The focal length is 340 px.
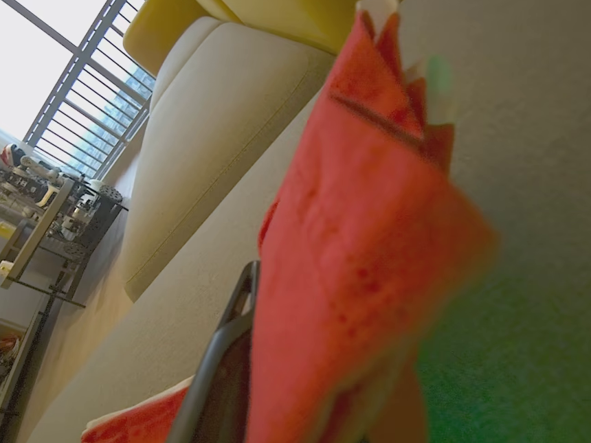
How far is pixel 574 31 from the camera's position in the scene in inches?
6.26

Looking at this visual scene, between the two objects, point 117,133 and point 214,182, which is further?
point 117,133

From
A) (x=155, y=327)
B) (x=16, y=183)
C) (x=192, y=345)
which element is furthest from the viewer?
(x=16, y=183)

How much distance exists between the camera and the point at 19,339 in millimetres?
1915

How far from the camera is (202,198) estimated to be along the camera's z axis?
542mm

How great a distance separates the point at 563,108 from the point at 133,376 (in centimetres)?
34.1

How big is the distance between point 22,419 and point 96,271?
0.867 m

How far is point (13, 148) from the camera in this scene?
2.395 m

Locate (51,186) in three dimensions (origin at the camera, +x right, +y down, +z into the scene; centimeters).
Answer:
(-166.7, -23.9, 217.1)

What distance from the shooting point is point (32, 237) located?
1.626m

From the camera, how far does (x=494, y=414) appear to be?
0.118 metres

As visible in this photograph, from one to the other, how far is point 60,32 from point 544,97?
11.113 ft

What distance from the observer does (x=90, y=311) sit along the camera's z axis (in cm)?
171.9

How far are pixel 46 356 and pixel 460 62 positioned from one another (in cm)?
250.7

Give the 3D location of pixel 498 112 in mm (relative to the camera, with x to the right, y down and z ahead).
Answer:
(95, -51, 166)

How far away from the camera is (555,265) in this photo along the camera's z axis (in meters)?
0.122

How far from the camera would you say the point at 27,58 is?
8.196ft

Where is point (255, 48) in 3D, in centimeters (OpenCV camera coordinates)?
(-7.9, -34.3, 65.8)

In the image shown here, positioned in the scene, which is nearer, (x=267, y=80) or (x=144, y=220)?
(x=267, y=80)

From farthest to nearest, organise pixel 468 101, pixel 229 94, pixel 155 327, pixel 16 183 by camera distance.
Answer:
pixel 16 183 > pixel 229 94 > pixel 155 327 > pixel 468 101

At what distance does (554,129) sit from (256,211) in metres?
0.191

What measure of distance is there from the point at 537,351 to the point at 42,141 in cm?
369.3

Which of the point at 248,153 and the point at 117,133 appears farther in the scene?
the point at 117,133
